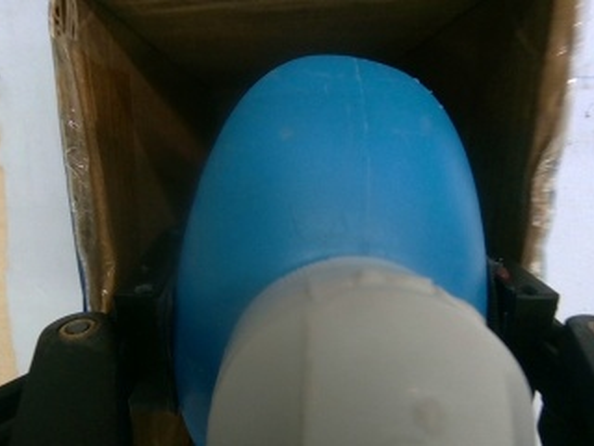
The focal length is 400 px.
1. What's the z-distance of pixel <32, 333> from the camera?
265 millimetres.
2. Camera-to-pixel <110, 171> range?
89 millimetres.
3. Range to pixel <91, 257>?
72 millimetres.
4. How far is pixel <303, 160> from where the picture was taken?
69 millimetres.
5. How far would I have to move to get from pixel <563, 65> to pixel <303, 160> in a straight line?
58 millimetres.
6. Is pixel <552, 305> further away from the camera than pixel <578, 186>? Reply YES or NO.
NO.
